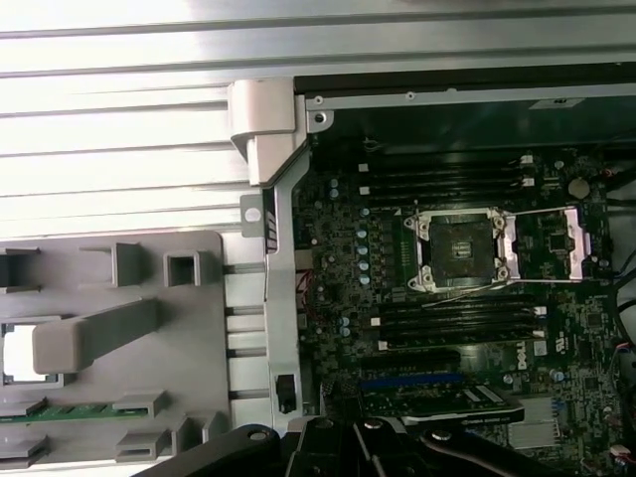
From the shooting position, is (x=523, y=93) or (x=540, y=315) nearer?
(x=523, y=93)

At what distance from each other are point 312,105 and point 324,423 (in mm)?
160

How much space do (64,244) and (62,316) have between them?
6.7 cm

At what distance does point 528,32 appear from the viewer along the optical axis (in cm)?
39.1

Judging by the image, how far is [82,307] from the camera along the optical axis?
0.367m

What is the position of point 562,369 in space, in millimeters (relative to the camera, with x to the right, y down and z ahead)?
(228, 117, 361)

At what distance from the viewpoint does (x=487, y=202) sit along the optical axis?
1.184 feet

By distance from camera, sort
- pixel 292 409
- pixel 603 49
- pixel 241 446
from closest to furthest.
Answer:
pixel 241 446 → pixel 292 409 → pixel 603 49

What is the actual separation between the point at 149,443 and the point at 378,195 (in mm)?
298

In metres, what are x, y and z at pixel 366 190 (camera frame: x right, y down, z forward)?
(0.043, -0.045, 0.343)

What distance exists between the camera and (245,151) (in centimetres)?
23.5

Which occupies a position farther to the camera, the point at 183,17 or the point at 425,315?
the point at 183,17

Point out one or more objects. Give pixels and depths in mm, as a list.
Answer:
- cpu (23, 354): 349 mm

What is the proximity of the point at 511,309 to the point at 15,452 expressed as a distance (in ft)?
1.491

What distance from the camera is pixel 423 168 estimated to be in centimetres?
36.0

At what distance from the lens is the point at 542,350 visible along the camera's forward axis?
360 millimetres

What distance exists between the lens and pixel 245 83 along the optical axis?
0.686 feet

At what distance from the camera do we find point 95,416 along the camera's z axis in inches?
13.33
